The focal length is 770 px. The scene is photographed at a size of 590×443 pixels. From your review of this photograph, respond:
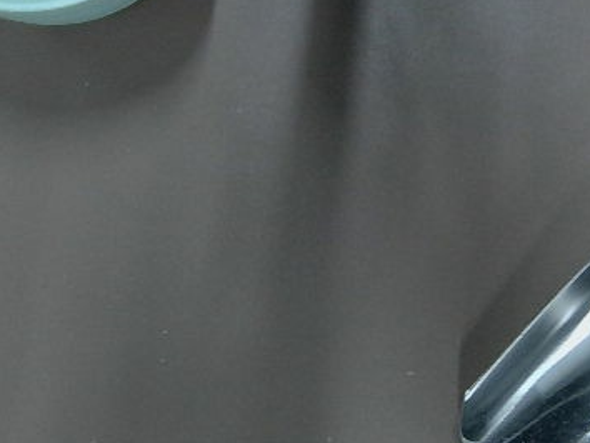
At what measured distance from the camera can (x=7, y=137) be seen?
0.350 m

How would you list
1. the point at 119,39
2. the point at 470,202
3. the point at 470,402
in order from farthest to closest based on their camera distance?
the point at 119,39, the point at 470,202, the point at 470,402

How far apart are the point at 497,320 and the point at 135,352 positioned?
155 mm

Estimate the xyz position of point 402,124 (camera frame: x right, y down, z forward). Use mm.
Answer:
(47, -43, 337)

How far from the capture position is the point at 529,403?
30.4 cm

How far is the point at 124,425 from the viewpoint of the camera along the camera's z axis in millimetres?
328

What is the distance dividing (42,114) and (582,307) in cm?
24.6

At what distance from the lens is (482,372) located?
319 mm

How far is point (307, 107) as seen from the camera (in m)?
0.342

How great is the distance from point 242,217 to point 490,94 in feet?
0.399

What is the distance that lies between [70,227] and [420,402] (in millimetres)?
168

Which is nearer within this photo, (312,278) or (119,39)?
(312,278)

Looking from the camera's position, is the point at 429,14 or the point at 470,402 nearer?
the point at 470,402

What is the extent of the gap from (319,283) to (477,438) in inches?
3.62

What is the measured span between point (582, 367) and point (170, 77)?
0.215 meters

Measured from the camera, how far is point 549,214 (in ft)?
1.071

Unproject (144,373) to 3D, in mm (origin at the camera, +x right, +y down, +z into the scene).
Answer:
(-64, 65, 330)

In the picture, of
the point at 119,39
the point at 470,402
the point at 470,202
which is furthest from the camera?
the point at 119,39

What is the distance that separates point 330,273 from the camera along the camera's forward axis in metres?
0.330

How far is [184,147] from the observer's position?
34.4 centimetres

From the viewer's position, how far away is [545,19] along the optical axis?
339 millimetres

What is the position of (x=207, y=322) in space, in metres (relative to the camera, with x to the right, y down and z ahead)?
(-0.037, 0.043, 0.331)
